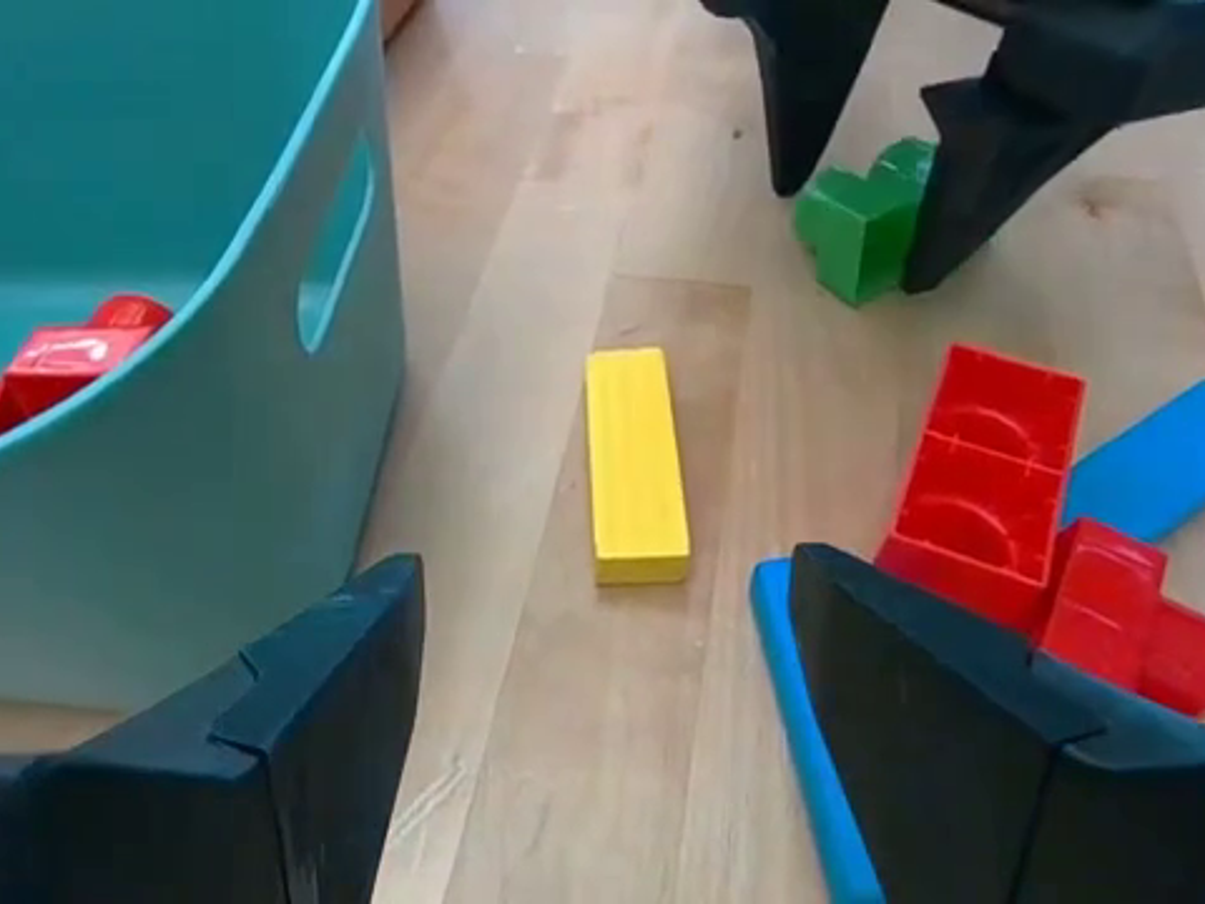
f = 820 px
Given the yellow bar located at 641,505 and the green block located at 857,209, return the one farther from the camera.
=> The green block
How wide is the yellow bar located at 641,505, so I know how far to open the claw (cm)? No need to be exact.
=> Roughly 2 centimetres
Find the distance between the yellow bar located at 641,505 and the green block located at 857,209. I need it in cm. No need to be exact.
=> Roughly 12 centimetres
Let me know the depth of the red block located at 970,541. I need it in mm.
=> Roughly 176 millimetres
